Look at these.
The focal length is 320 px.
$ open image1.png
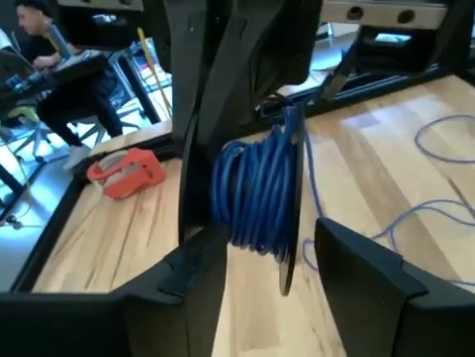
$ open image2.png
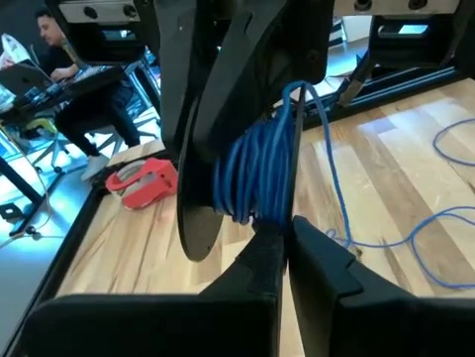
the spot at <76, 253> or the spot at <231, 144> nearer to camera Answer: spot at <231, 144>
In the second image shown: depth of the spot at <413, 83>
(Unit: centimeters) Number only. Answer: 54.7
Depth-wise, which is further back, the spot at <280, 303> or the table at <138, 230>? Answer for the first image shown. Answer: table at <138, 230>
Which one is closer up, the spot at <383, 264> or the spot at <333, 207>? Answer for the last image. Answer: spot at <383, 264>
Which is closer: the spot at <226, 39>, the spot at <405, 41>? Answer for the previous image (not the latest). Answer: spot at <226, 39>
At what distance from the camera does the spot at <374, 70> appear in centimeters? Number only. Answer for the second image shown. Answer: 60.9
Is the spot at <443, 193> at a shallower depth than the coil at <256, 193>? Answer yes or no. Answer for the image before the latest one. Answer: no
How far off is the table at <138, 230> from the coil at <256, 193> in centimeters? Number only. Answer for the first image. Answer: 42.9
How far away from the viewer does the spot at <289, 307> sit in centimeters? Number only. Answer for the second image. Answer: 33.5
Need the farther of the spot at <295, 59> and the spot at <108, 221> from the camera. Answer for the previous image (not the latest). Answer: spot at <108, 221>
